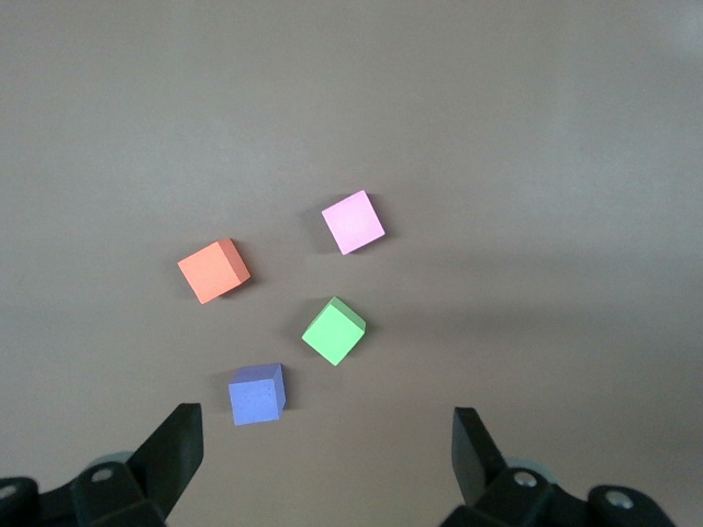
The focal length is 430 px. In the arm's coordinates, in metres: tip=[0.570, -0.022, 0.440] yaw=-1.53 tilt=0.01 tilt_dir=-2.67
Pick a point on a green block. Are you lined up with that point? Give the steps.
Green block: at (337, 328)
Spot straight below the gripper: (346, 281)
Gap right in the image ≈ -0.012 m
Gap up in the image ≈ -0.056 m
Image right, in the arm's axes = (cos(yaw), sin(yaw)) = (cos(-1.53), sin(-1.53)) = (0.041, -0.999)
Image up, in the arm's axes = (-sin(yaw), cos(yaw)) = (0.999, 0.041)
Move = gap right × image right + gap up × image up = -0.012 × (0.041, -0.999) + (-0.056) × (0.999, 0.041) = (-0.056, 0.010) m
Target = tip + move = (0.570, -0.022) + (-0.056, 0.010) = (0.514, -0.012) m
Length of the move = √((-0.056)² + 0.010²) = 0.057 m
Lined up (within 0.02 m)? 0.057 ≥ 0.02, so no
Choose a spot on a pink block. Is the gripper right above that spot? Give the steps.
Pink block: at (353, 220)
Spot straight below the gripper: (346, 281)
Gap right in the image ≈ 0.011 m
Gap up in the image ≈ 0.086 m
Image right, in the arm's axes = (cos(yaw), sin(yaw)) = (cos(-1.53), sin(-1.53)) = (0.041, -0.999)
Image up, in the arm's axes = (-sin(yaw), cos(yaw)) = (0.999, 0.041)
Move = gap right × image right + gap up × image up = 0.011 × (0.041, -0.999) + 0.086 × (0.999, 0.041) = (0.086, -0.007) m
Target = tip + move = (0.570, -0.022) + (0.086, -0.007) = (0.656, -0.029) m
Length of the move = √(0.086² + (-0.007)²) = 0.086 m
Lined up (within 0.02 m)? 0.086 ≥ 0.02, so no
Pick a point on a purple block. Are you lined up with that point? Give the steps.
Purple block: at (257, 394)
Spot straight below the gripper: (346, 281)
Gap right in the image ≈ -0.123 m
Gap up in the image ≈ -0.144 m
Image right, in the arm's axes = (cos(yaw), sin(yaw)) = (cos(-1.53), sin(-1.53)) = (0.041, -0.999)
Image up, in the arm's axes = (-sin(yaw), cos(yaw)) = (0.999, 0.041)
Move = gap right × image right + gap up × image up = -0.123 × (0.041, -0.999) + (-0.144) × (0.999, 0.041) = (-0.149, 0.117) m
Target = tip + move = (0.570, -0.022) + (-0.149, 0.117) = (0.421, 0.095) m
Length of the move = √((-0.149)² + 0.117²) = 0.189 m
Lined up (within 0.02 m)? 0.189 ≥ 0.02, so no
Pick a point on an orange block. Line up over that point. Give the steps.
Orange block: at (215, 269)
Spot straight below the gripper: (346, 281)
Gap right in the image ≈ -0.167 m
Gap up in the image ≈ 0.027 m
Image right, in the arm's axes = (cos(yaw), sin(yaw)) = (cos(-1.53), sin(-1.53)) = (0.041, -0.999)
Image up, in the arm's axes = (-sin(yaw), cos(yaw)) = (0.999, 0.041)
Move = gap right × image right + gap up × image up = -0.167 × (0.041, -0.999) + 0.027 × (0.999, 0.041) = (0.020, 0.168) m
Target = tip + move = (0.570, -0.022) + (0.020, 0.168) = (0.590, 0.146) m
Length of the move = √(0.020² + 0.168²) = 0.169 m
Lined up to begin with (within 0.02 m)? 0.169 ≥ 0.02, so no
